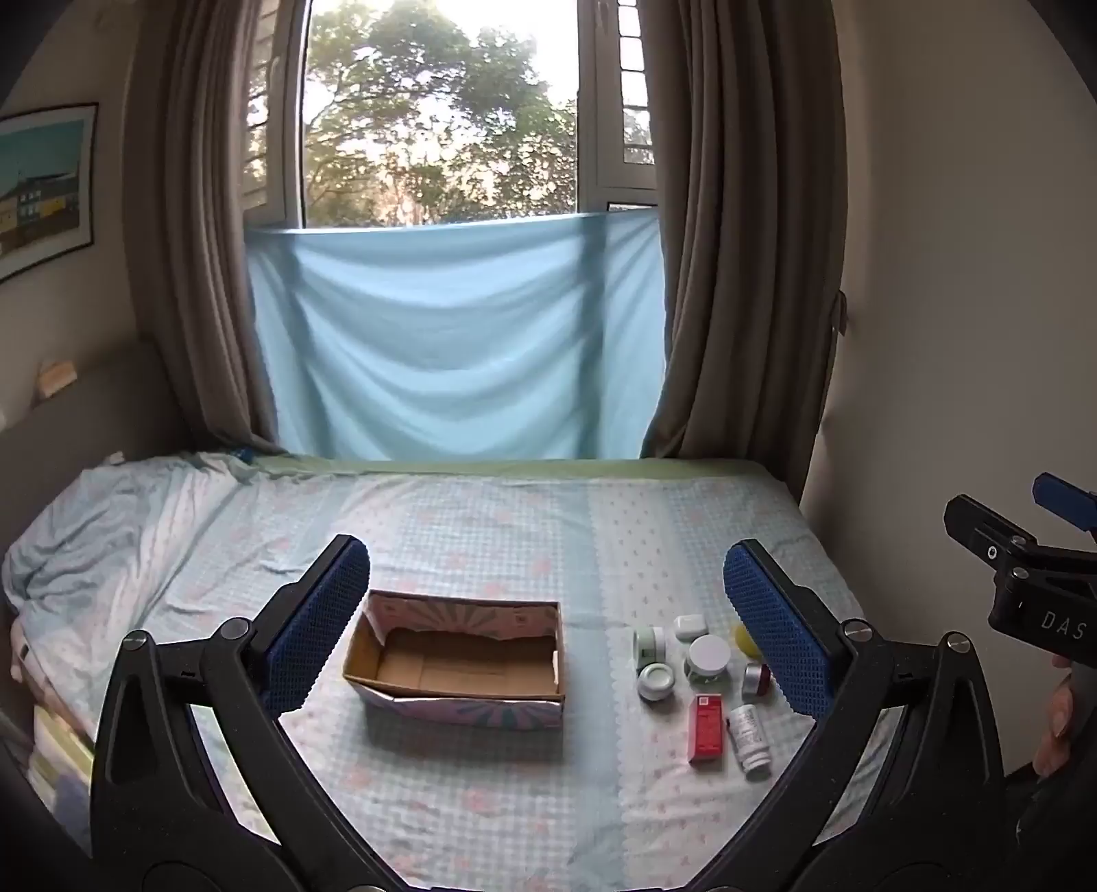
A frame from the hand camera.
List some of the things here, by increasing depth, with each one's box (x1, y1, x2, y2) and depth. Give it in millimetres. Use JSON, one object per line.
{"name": "white pill bottle", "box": [726, 704, 771, 775], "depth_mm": 427}
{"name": "red box", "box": [688, 695, 724, 763], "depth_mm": 443}
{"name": "small metal tin", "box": [742, 662, 771, 701], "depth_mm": 518}
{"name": "open cardboard box", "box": [343, 590, 564, 730], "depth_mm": 590}
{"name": "small white box", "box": [674, 614, 708, 643], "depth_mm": 641}
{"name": "grey curtain", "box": [639, 0, 846, 499], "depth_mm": 666}
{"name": "blue cloth", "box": [247, 209, 664, 461], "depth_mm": 1174}

